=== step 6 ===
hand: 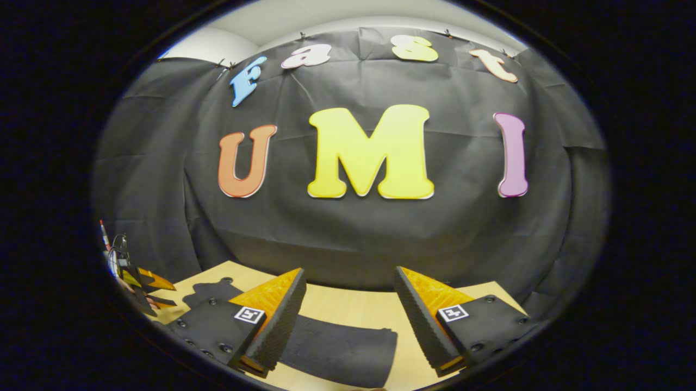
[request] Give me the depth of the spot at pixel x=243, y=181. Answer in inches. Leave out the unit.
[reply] 22.2
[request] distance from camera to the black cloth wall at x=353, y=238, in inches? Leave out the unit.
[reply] 20.1
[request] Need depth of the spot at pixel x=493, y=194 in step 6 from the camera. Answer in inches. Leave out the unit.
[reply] 16.0
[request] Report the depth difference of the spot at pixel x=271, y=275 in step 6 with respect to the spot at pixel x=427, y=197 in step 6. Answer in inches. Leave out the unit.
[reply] 5.5
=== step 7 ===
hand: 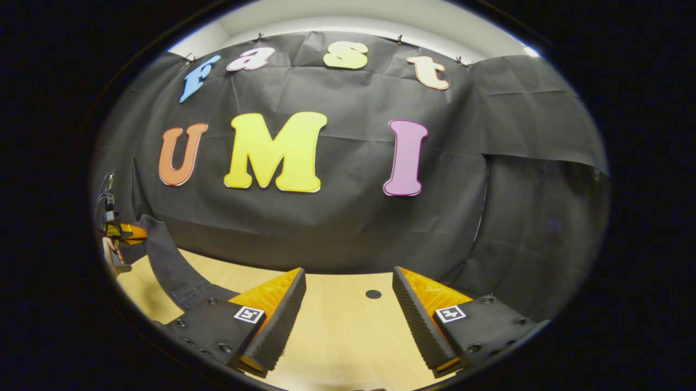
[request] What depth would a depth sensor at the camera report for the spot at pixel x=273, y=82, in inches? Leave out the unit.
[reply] 20.3
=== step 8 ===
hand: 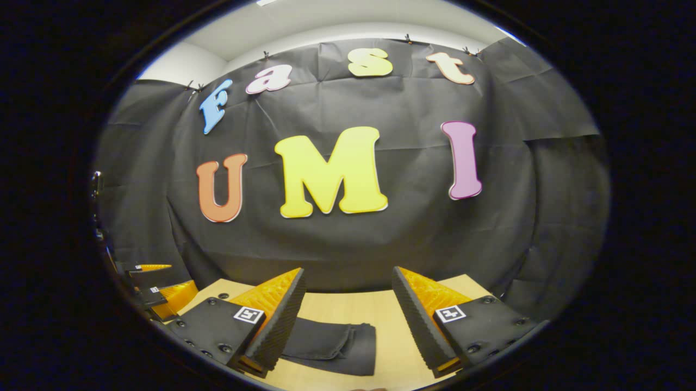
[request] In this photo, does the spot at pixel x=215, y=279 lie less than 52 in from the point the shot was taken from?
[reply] Yes
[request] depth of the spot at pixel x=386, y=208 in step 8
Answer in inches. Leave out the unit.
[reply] 22.1
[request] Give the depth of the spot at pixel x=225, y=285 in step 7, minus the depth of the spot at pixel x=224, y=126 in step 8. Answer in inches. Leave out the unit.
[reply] -5.4
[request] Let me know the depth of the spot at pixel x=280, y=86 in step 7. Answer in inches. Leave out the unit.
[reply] 20.6
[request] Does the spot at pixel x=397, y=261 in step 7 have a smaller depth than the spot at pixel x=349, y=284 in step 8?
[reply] No
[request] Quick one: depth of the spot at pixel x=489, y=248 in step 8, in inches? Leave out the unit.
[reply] 22.3
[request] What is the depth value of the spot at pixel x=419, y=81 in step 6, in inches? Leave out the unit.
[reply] 17.3
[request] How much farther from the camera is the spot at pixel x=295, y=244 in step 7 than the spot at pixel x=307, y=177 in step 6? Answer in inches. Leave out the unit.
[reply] 3.3
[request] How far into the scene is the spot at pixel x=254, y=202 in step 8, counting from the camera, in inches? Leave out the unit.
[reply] 23.2
